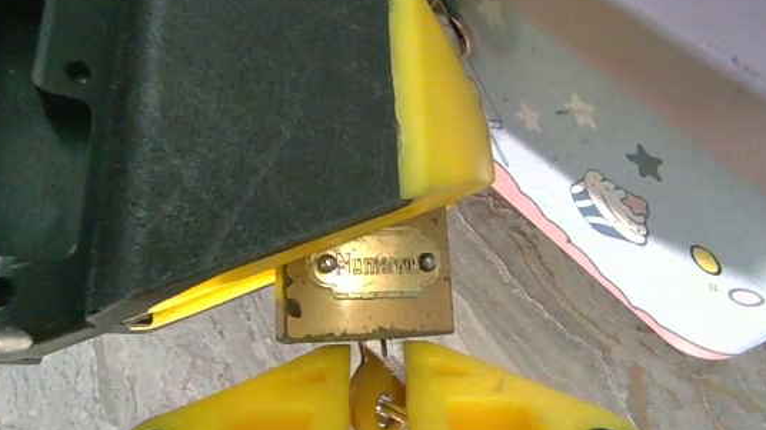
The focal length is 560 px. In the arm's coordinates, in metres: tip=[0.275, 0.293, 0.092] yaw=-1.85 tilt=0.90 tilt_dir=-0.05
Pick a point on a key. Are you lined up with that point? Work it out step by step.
Key: at (372, 402)
Spot straight below the gripper: (379, 373)
Offset right in the image ≈ 0.000 m
Offset up in the image ≈ -0.005 m
Image right, in the arm's axes = (cos(yaw), sin(yaw)) = (cos(-1.85), sin(-1.85)) = (-0.276, -0.961)
Image up, in the arm's axes = (-sin(yaw), cos(yaw)) = (0.961, -0.276)
Move = offset right × image right + offset up × image up = 0.000 × (-0.276, -0.961) + (-0.005) × (0.961, -0.276) = (-0.005, 0.001) m
New position = tip + move = (0.275, 0.293) + (-0.005, 0.001) = (0.270, 0.294) m
Length of the move = √((-0.005)² + 0.001²) = 0.005 m
Lined up (within 0.02 m)? 0.005 < 0.02, so yes
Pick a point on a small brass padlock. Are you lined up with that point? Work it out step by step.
Small brass padlock: at (365, 283)
Spot straight below the gripper: (379, 373)
Offset right in the image ≈ 0.001 m
Offset up in the image ≈ 0.013 m
Image right, in the arm's axes = (cos(yaw), sin(yaw)) = (cos(-1.85), sin(-1.85)) = (-0.276, -0.961)
Image up, in the arm's axes = (-sin(yaw), cos(yaw)) = (0.961, -0.276)
Move = offset right × image right + offset up × image up = 0.001 × (-0.276, -0.961) + 0.013 × (0.961, -0.276) = (0.012, -0.005) m
New position = tip + move = (0.275, 0.293) + (0.012, -0.005) = (0.287, 0.288) m
Length of the move = √(0.012² + (-0.005)²) = 0.013 m
Lined up (within 0.02 m)? 0.013 < 0.02, so yes
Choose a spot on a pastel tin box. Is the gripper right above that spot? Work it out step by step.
Pastel tin box: at (629, 33)
Spot straight below the gripper: (379, 373)
Offset right in the image ≈ 0.044 m
Offset up in the image ≈ 0.041 m
Image right, in the arm's axes = (cos(yaw), sin(yaw)) = (cos(-1.85), sin(-1.85)) = (-0.276, -0.961)
Image up, in the arm's axes = (-sin(yaw), cos(yaw)) = (0.961, -0.276)
Move = offset right × image right + offset up × image up = 0.044 × (-0.276, -0.961) + 0.041 × (0.961, -0.276) = (0.027, -0.054) m
New position = tip + move = (0.275, 0.293) + (0.027, -0.054) = (0.302, 0.239) m
Length of the move = √(0.027² + (-0.054)²) = 0.060 m
Lined up (within 0.02 m)? 0.060 ≥ 0.02, so no
